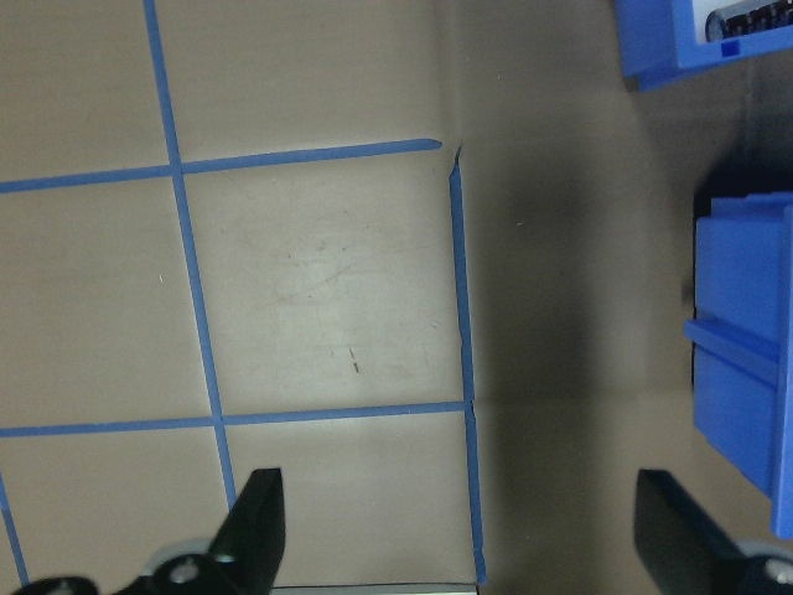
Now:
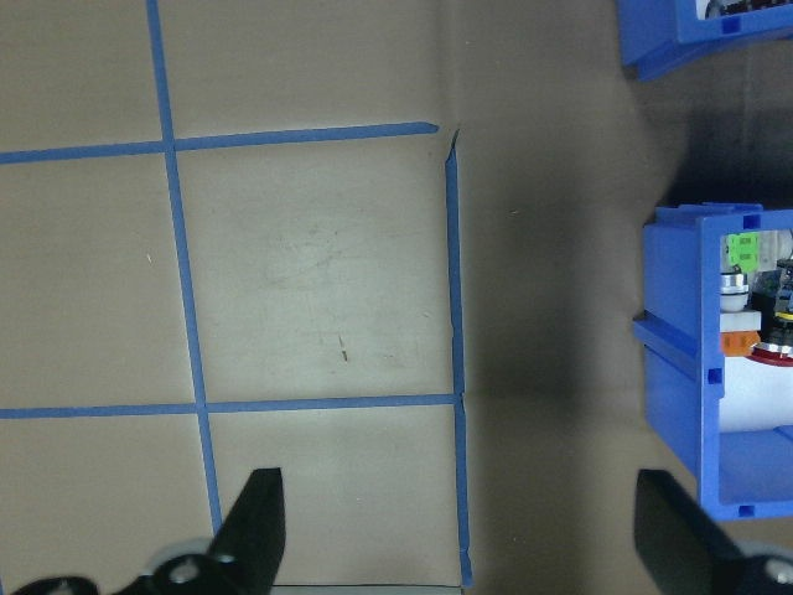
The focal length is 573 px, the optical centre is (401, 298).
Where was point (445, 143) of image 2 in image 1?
[448, 158]
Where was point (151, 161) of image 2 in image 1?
[159, 185]
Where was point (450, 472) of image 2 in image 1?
[462, 476]
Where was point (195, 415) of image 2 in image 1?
[211, 428]
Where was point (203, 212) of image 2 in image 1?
[213, 232]
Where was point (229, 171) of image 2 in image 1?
[237, 192]
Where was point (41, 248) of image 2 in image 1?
[55, 272]
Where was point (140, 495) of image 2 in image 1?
[162, 505]
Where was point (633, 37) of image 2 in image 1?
[633, 50]
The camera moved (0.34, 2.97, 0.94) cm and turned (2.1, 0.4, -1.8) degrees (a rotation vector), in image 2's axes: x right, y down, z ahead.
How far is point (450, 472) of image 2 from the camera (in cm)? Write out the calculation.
In image 1: (462, 476)
Lens distortion: small
Corrected for the turn = (462, 476) rotated by (-2.1, -0.4, 1.8) degrees = (453, 501)
Disparity in y = 501 − 472 = 29 px
Pixels from centre = 501 − 298 = 203 px
Depth = (focal length × move down − pixels from centre × move ahead) ÷ disparity = (573 × 2.97 − 203 × 0.94) ÷ 29 = (1701.81 − 190.82) ÷ 29 = 1510.99 ÷ 29 = 52.1 cm
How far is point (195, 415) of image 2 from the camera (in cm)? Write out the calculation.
In image 1: (211, 428)
Lens distortion: small
Corrected for the turn = (211, 428) rotated by (-2.1, -0.4, 1.8) degrees = (200, 444)
Disparity in y = 444 − 415 = 29 px
Pixels from centre = 444 − 298 = 146 px
Depth = (focal length × move down − pixels from centre × move ahead) ÷ disparity = (573 × 2.97 − 146 × 0.94) ÷ 29 = (1701.81 − 137.24) ÷ 29 = 1564.57 ÷ 29 = 54.0 cm
